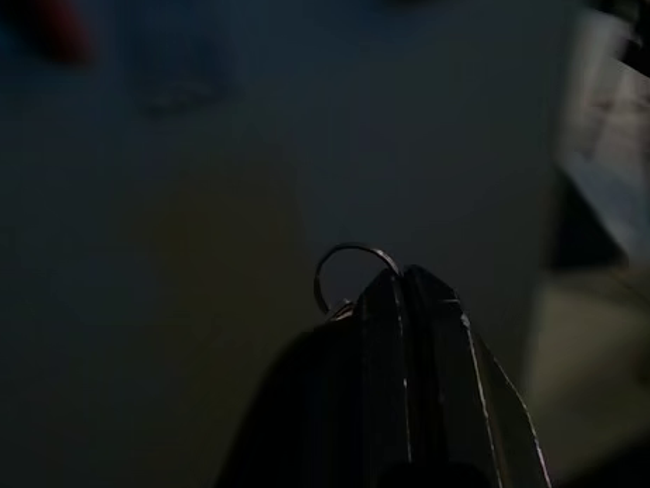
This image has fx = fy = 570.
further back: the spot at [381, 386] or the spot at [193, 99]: The spot at [193, 99].
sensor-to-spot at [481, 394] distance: 7 centimetres.
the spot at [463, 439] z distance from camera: 7 centimetres.
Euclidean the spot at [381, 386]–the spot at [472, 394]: 1 centimetre.
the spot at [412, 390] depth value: 7 centimetres.
